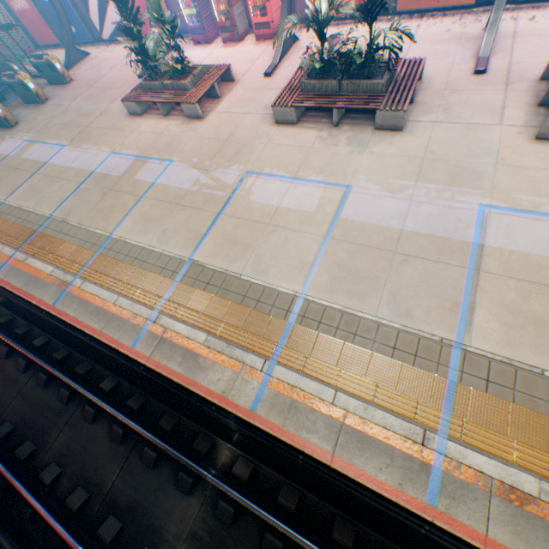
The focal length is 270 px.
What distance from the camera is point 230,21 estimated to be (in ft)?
41.5

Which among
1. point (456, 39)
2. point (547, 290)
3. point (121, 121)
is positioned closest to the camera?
point (547, 290)

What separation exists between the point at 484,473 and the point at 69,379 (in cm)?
863

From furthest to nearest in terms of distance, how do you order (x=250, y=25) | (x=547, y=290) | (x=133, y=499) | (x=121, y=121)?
(x=250, y=25)
(x=121, y=121)
(x=133, y=499)
(x=547, y=290)

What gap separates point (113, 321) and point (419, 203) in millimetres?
7579

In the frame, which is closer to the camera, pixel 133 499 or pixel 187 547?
pixel 187 547

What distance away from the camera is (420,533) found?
4410 millimetres

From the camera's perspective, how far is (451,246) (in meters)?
5.53

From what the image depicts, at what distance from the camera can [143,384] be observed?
6992mm

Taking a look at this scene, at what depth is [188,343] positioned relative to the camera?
574 cm

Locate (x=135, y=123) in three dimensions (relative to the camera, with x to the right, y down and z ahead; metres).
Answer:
(-5.71, -6.17, 11.25)

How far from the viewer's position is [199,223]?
7.45 metres

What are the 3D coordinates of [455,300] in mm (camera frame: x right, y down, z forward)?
(3292, 475, 4980)

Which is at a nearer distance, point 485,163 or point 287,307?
point 287,307

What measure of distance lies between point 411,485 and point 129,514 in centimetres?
538

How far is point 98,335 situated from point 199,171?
5.45 metres

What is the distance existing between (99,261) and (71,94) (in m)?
12.9

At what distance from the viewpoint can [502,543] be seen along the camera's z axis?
342cm

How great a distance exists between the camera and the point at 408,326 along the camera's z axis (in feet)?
16.2

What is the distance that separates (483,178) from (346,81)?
4.57 meters

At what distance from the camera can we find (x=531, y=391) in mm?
4105

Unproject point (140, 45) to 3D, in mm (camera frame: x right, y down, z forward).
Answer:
(-4917, -8405, 10055)

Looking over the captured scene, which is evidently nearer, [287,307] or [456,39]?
[287,307]
